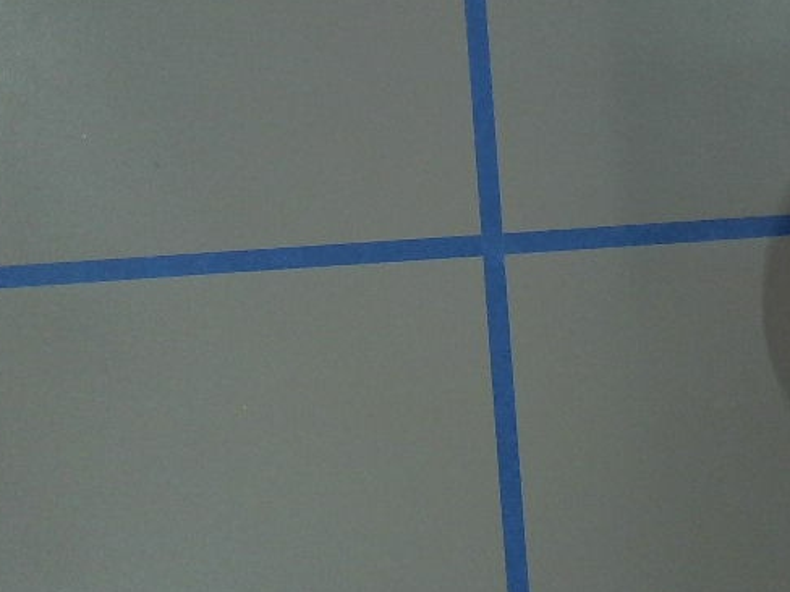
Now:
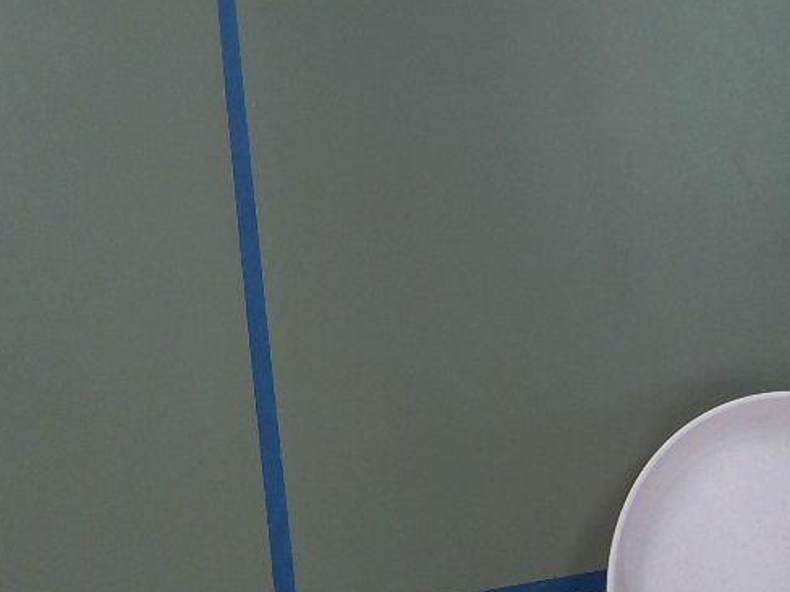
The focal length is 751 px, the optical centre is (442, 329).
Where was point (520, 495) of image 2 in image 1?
[740, 128]
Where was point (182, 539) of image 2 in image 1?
[387, 140]
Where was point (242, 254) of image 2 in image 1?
out of view
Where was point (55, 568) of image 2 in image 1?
[260, 158]
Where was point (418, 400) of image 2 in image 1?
[639, 18]
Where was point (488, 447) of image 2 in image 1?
[710, 74]
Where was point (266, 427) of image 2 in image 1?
[476, 33]
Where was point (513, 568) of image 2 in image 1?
[725, 201]
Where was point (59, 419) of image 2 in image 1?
[260, 6]
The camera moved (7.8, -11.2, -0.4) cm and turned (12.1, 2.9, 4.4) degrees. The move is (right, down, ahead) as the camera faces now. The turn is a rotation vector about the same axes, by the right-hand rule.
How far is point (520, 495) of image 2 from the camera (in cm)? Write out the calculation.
In image 1: (740, 128)
Lens distortion: small
Without the rotation = (740, 128) rotated by (-12.1, -2.9, -4.4) degrees = (678, 274)
Parallax in y = 274 - 495 = -221 px
Pixels from centre = 274 - 329 = -55 px
Depth = (focal length * move down - pixels from centre * move ahead) / parallax = (751 * (-11.2) - (-55) * (-0.4)) / (-221) = (-8411.2 - 22) / (-221) = -8433.2 / (-221) = 38.2 cm
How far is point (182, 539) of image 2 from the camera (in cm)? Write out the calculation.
In image 1: (387, 140)
Lens distortion: small
Without the rotation = (387, 140) rotated by (-12.1, -2.9, -4.4) degrees = (343, 308)
Parallax in y = 308 - 539 = -231 px
Pixels from centre = 308 - 329 = -21 px
Depth = (focal length * move down - pixels from centre * move ahead) / parallax = (751 * (-11.2) - (-21) * (-0.4)) / (-231) = (-8411.2 - 8.4) / (-231) = -8419.6 / (-231) = 36.4 cm
